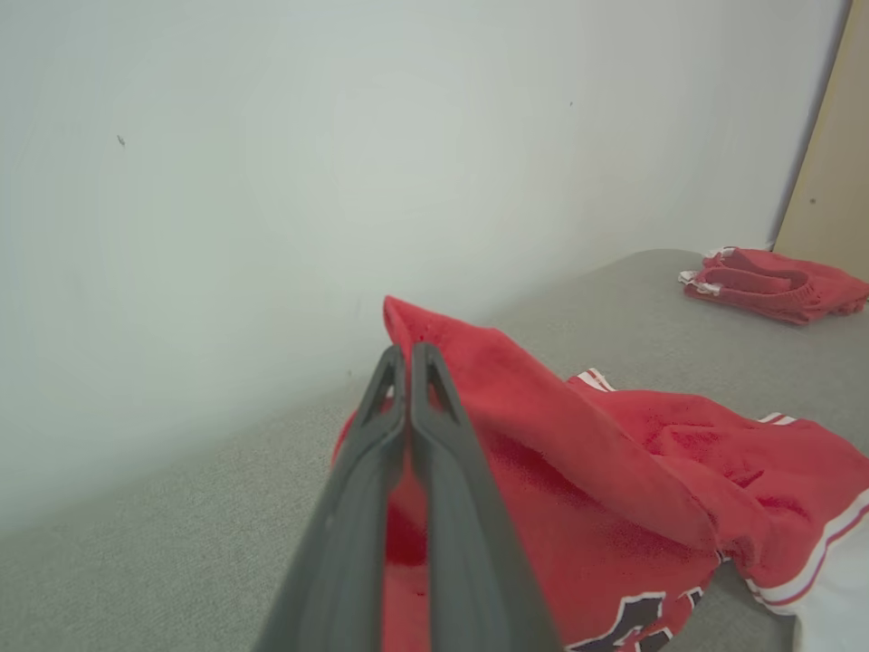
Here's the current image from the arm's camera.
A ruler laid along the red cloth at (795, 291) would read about 174 mm.
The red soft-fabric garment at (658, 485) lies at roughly 169 mm from the camera.
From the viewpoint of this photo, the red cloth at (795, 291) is 440 mm away.
